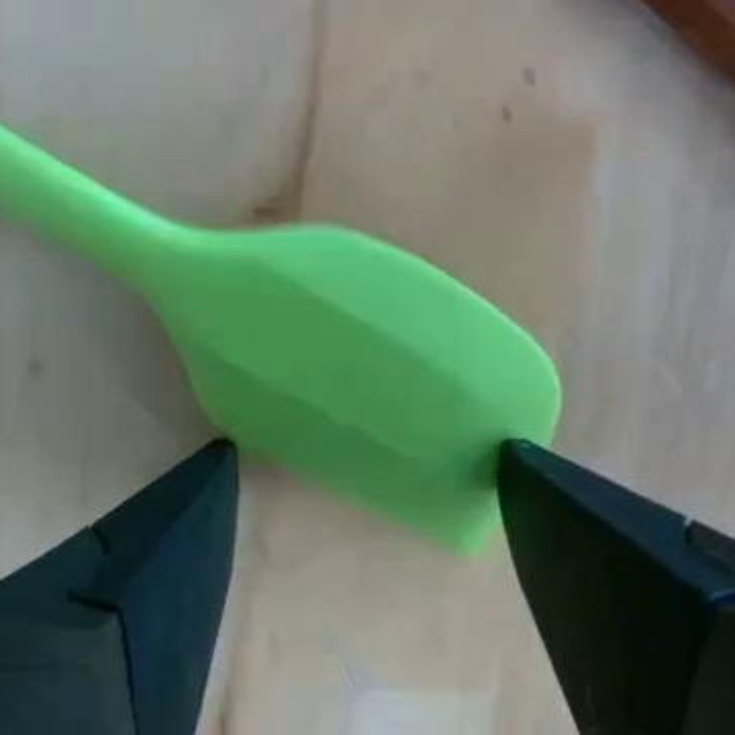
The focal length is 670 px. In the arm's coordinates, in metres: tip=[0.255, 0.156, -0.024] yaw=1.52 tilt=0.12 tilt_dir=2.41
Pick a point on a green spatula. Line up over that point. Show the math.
Green spatula: pixel (344, 388)
Going straight down, the gripper lands at: (382, 477)
Error right in the image: about -0.008 m
Error up in the image: about 0.021 m
Image right, in the arm's axes = (cos(yaw), sin(yaw)) = (cos(1.52), sin(1.52)) = (0.051, 0.999)
Image up, in the arm's axes = (-sin(yaw), cos(yaw)) = (-0.999, 0.051)
Move = error right * image right + error up * image up = -0.008 * (0.051, 0.999) + 0.021 * (-0.999, 0.051) = (-0.021, -0.007) m
Goal = tip + move = (0.255, 0.156) + (-0.021, -0.007) = (0.234, 0.149) m
Distance to move = sqrt((-0.021)^2 + (-0.007)^2) = 0.022 m
Already lined up (within 0.02 m)? 0.022 >= 0.02, so no
